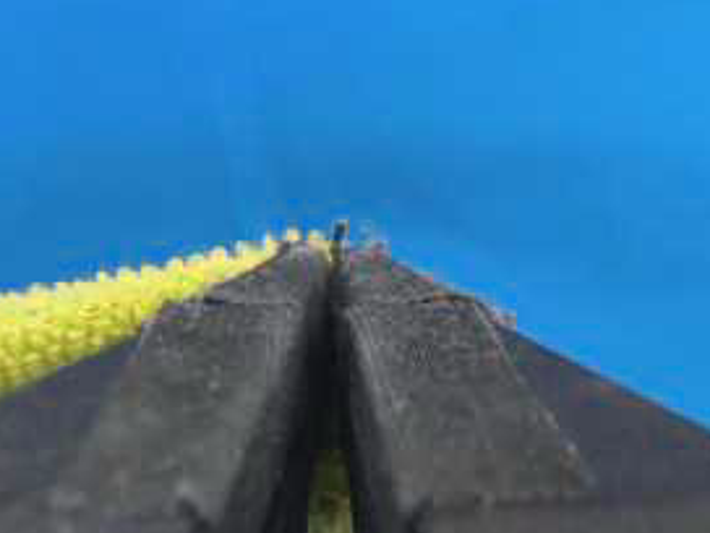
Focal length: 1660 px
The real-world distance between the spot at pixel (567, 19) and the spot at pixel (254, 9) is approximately 6.0 cm.
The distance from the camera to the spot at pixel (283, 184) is 29.9 cm.
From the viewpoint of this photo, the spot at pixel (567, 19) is 30.8 cm away.
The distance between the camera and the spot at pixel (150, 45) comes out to 31.7 cm.
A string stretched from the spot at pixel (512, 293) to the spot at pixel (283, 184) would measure 4.7 cm.
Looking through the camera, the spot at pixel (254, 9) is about 31.8 cm away.
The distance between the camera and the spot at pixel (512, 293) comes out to 28.2 cm.
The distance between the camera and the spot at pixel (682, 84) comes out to 29.7 cm.
